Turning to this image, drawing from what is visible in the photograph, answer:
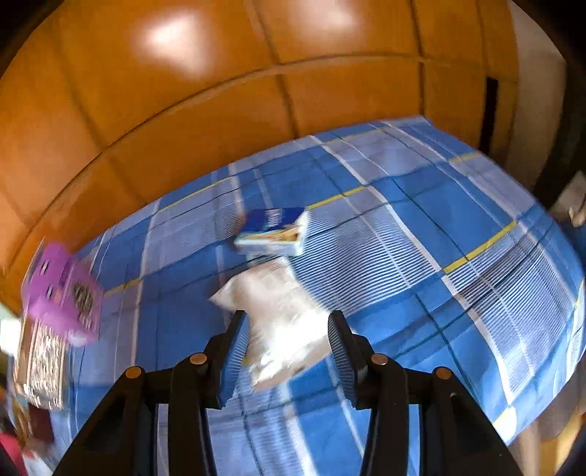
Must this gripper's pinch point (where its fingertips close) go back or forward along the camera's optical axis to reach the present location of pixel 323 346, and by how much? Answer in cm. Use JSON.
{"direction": "forward", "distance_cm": 2.6}

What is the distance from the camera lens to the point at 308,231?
255 millimetres

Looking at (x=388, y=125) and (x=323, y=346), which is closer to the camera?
(x=323, y=346)

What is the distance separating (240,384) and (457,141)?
0.538m

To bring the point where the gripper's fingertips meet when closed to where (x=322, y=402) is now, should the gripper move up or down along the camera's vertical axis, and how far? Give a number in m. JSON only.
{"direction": "down", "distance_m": 0.072}

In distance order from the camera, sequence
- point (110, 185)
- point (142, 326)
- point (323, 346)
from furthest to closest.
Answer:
point (110, 185) → point (142, 326) → point (323, 346)

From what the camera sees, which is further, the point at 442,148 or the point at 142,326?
the point at 442,148

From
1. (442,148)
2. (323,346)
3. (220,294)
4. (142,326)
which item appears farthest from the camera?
(442,148)

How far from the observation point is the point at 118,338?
21.8 cm

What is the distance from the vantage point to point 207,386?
66mm

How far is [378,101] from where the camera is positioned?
41.5 cm

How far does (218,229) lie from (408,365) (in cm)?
27.3

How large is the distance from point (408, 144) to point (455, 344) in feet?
1.138

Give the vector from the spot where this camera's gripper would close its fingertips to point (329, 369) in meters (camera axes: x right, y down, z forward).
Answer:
(0.030, 0.051, 0.026)

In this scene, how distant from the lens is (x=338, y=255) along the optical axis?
0.738 feet

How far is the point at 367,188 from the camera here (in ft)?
0.912

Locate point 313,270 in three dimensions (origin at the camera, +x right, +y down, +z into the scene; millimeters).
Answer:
(25, 15, 221)

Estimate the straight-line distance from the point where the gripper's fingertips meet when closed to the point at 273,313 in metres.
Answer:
0.039

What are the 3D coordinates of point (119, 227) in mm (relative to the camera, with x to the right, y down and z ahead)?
(-375, -63, 396)

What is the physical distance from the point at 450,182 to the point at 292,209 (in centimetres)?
23.7

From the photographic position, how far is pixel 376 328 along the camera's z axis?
0.549ft

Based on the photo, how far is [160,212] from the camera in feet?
1.221

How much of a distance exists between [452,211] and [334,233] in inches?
6.15

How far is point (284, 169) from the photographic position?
1.159ft

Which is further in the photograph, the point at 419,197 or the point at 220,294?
the point at 419,197

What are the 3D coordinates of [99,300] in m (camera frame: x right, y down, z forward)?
(-0.305, 0.072, 0.263)

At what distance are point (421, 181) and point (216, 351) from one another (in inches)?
12.53
